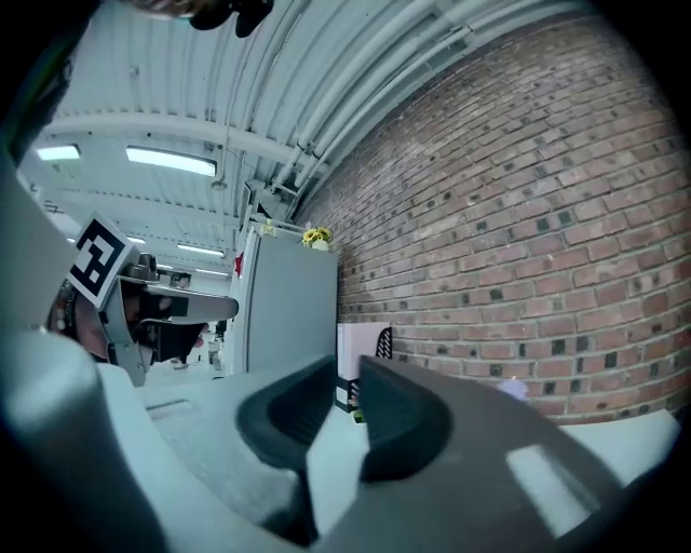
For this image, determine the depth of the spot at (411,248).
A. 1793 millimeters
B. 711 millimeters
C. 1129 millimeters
B.
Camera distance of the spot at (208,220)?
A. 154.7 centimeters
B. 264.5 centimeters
B.
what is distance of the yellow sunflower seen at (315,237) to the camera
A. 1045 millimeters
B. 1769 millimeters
A.
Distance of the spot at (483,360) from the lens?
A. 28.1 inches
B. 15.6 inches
B.
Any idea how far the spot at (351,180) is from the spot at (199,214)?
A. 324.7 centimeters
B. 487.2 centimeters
A.
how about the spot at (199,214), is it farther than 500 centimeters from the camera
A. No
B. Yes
A.
